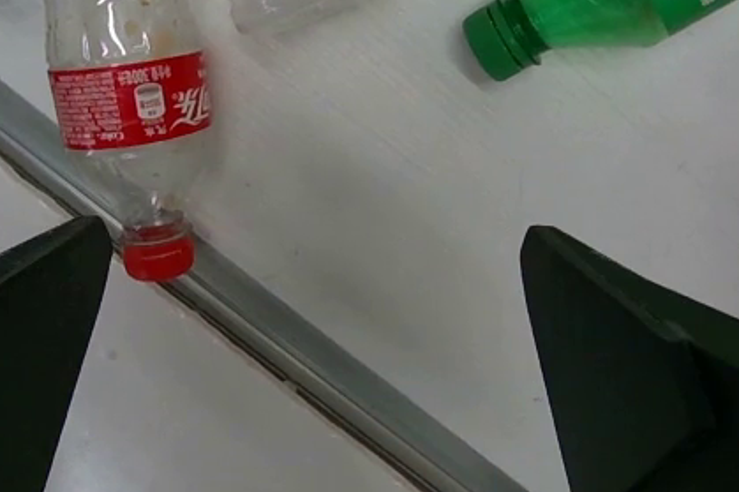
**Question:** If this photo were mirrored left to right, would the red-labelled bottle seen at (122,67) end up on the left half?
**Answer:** No.

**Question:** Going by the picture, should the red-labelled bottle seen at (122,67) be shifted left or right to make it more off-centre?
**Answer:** Left.

